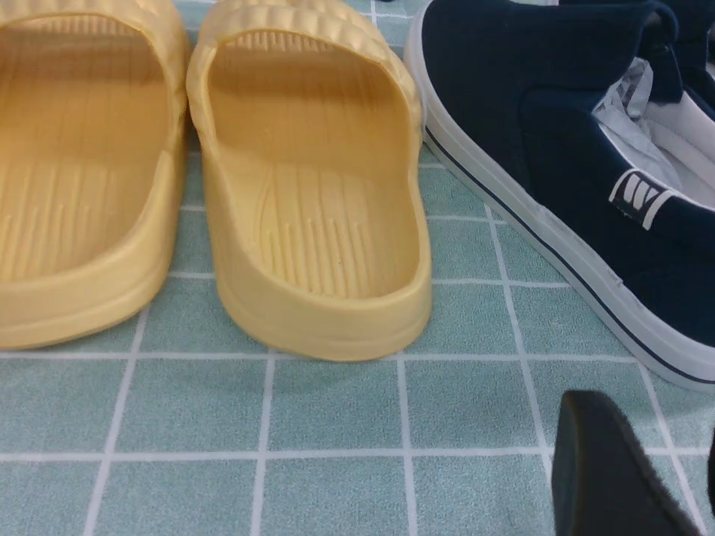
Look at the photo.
Along the camera's viewing axis, point (457, 345) is ten inches out.
The estimated depth of the yellow slides seen at (310, 185) from the camera is twelve inches.
The image puts point (227, 154) at a depth of eleven inches.
Along the camera's viewing axis, point (153, 496) is eight inches out.
Seen from the camera, point (536, 199) lies at a depth of eleven inches.
Comparing point (301, 176) with point (511, 503), the object at greater depth is point (301, 176).
